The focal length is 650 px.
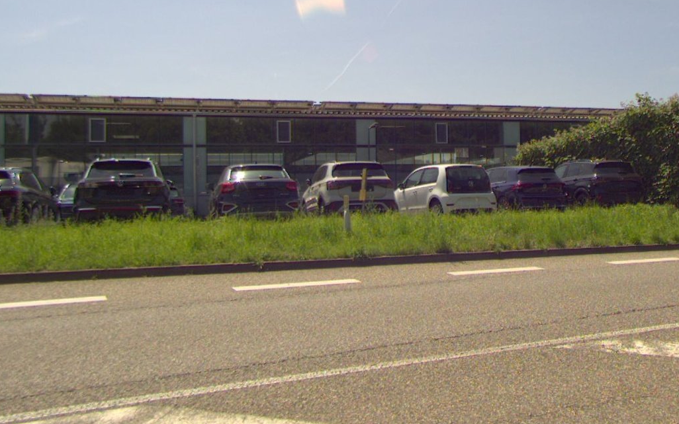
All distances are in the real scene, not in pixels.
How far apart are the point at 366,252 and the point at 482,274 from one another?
229 cm

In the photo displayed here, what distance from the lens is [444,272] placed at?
862 cm

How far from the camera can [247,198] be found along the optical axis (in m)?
13.7

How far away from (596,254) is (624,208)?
170 inches

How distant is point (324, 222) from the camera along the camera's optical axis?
11.3 m

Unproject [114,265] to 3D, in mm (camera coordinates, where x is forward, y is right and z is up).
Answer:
(8891, -2903, -656)

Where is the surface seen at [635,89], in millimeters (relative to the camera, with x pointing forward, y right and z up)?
(18136, 8665, 3417)

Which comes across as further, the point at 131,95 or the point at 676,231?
the point at 131,95

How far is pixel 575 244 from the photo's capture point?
447 inches

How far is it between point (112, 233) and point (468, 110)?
2388 cm

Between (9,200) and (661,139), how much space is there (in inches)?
620

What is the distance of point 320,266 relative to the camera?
29.9ft

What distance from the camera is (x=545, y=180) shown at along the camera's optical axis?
640 inches

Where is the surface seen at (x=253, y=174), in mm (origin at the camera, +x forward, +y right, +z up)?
(13862, -1762, 756)

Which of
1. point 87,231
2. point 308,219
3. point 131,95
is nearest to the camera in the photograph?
point 87,231

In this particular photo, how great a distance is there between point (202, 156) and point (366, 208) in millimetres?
17073

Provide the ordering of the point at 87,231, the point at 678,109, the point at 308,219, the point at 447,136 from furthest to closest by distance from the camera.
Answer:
the point at 447,136, the point at 678,109, the point at 308,219, the point at 87,231

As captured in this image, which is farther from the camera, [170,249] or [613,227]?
[613,227]

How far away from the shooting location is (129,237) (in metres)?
9.70

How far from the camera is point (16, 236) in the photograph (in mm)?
9446

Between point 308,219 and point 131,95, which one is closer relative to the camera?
point 308,219

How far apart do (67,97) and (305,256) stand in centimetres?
2094

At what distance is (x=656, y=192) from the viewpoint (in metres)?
17.8
